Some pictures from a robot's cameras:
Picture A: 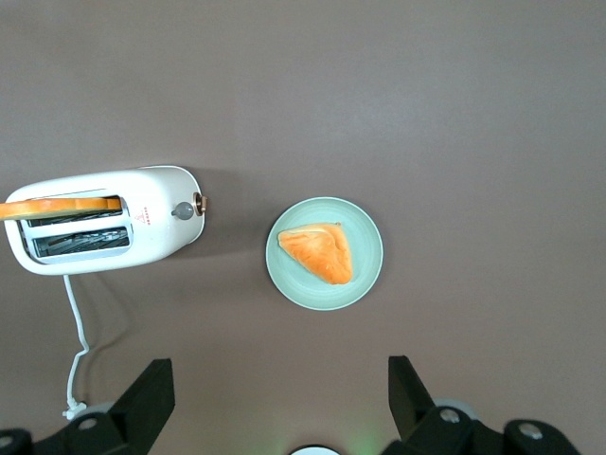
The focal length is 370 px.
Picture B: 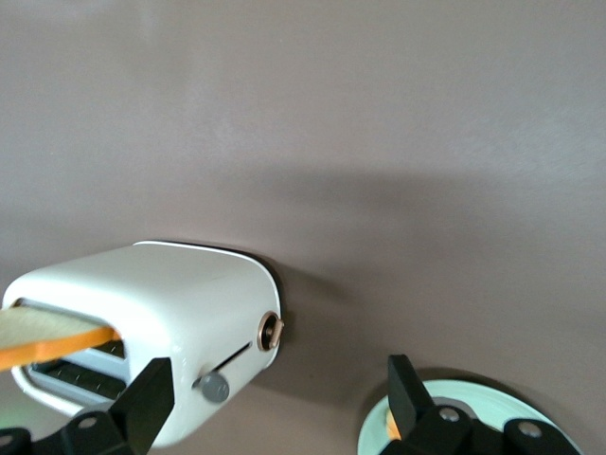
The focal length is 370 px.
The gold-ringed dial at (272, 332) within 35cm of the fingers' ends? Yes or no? Yes.
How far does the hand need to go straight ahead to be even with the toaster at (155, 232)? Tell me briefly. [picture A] 32.4cm in the pointing direction.
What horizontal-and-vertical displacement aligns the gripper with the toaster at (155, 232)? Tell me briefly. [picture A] Just 19.0cm to the left and 0.6cm up.
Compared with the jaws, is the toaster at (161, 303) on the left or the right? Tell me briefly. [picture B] Left, judging by the image.
